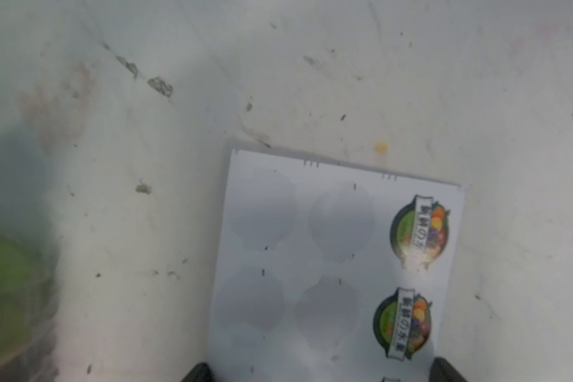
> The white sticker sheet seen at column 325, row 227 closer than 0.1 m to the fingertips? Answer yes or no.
Yes
